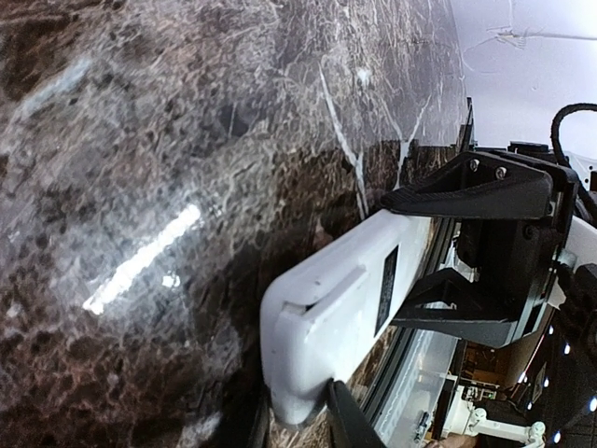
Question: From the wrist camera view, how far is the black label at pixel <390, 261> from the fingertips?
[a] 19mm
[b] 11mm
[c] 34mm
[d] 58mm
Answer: d

